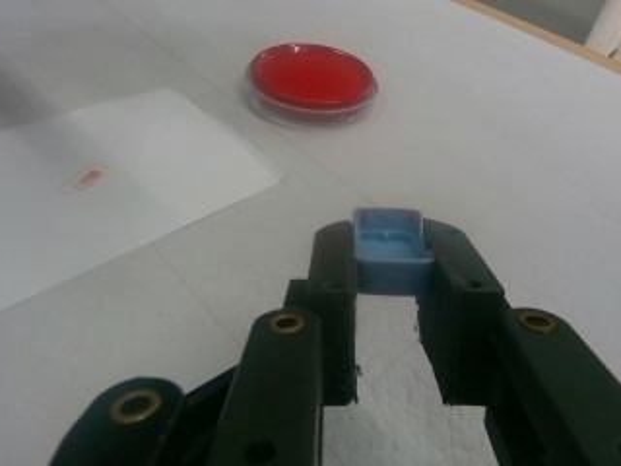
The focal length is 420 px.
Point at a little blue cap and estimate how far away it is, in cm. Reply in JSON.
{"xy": [387, 253], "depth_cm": 8.4}
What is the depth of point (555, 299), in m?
0.179
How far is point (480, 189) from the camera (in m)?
0.223
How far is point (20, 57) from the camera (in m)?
0.249
